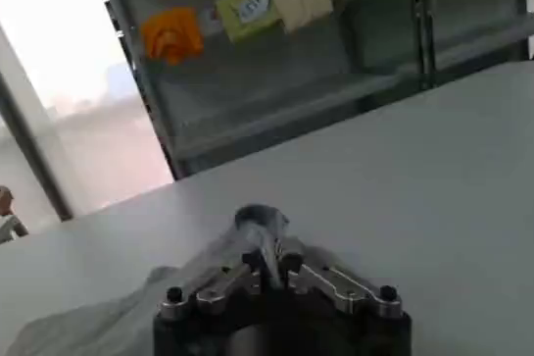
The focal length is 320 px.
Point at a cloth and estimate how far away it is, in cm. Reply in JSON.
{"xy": [170, 31], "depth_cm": 100.9}
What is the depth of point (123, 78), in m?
1.559
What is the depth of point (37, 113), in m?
1.556
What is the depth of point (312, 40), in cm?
149.6
